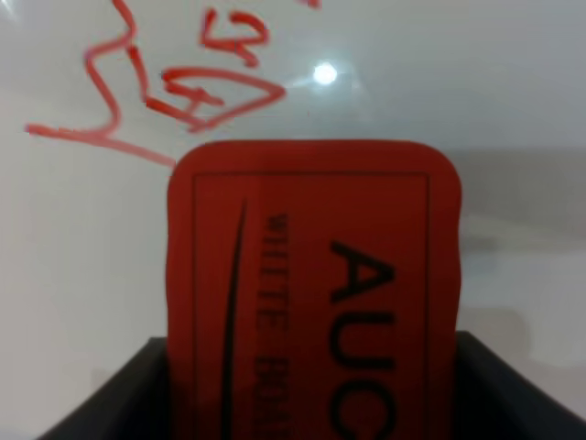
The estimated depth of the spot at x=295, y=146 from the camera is 0.102 m.
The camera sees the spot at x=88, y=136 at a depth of 0.178 m.
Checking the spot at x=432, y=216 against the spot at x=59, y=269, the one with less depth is the spot at x=432, y=216.
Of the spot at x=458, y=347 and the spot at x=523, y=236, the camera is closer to the spot at x=458, y=347.
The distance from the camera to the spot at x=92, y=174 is 0.180 m.
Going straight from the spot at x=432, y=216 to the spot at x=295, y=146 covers 0.028 m.
